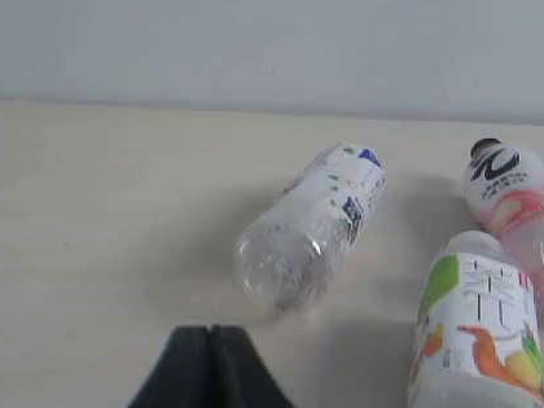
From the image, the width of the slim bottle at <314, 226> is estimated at 5.9 cm.
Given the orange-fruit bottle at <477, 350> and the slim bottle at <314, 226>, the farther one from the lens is the slim bottle.
